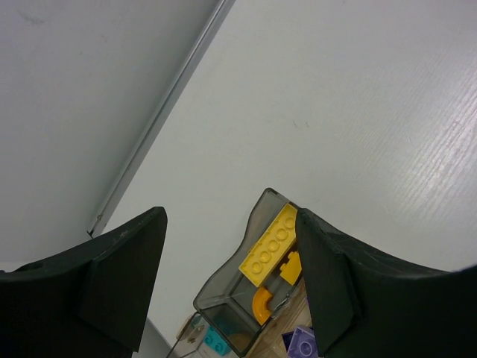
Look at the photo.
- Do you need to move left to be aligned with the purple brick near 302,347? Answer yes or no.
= No.
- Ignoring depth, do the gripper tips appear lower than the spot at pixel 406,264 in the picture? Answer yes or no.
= No.
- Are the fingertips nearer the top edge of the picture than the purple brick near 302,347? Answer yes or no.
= Yes.
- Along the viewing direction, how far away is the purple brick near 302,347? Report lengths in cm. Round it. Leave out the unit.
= 29
